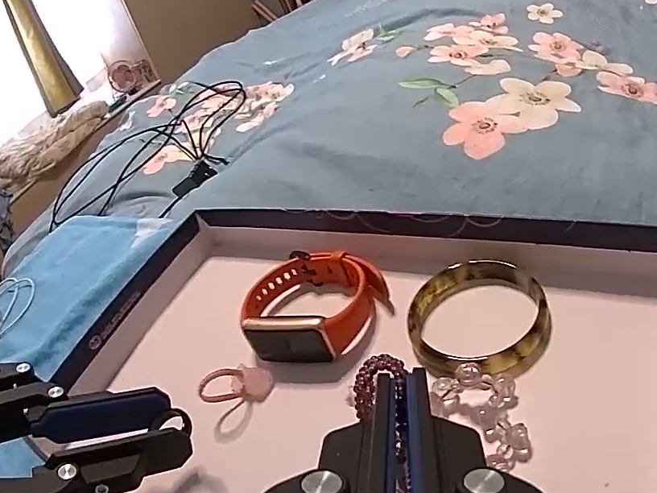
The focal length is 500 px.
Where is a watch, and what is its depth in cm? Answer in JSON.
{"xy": [278, 339], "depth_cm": 21.7}
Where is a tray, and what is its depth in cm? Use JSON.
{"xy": [614, 404], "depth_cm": 16.8}
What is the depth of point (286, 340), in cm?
21.6
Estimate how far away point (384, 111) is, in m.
0.51
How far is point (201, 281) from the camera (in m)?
0.30
